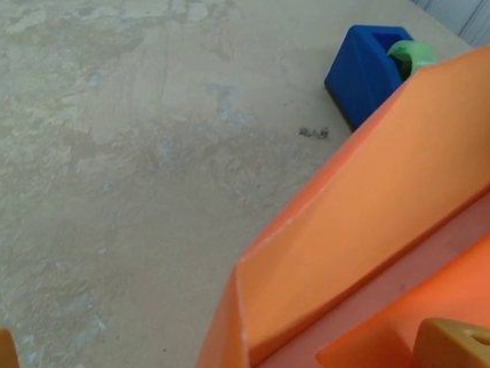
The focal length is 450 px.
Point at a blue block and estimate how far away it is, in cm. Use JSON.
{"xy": [363, 77], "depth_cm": 38.2}
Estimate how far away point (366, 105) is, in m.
0.383
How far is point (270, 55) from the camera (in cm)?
46.3
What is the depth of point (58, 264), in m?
0.266
